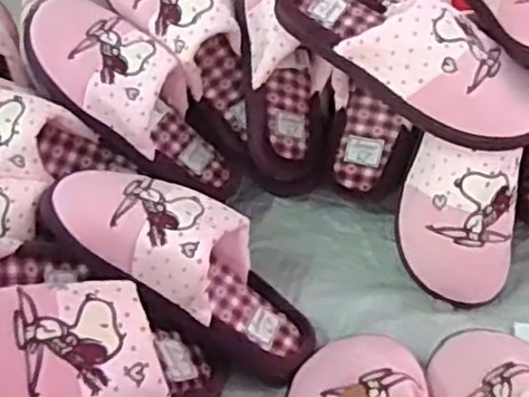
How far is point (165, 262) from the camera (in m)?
0.54
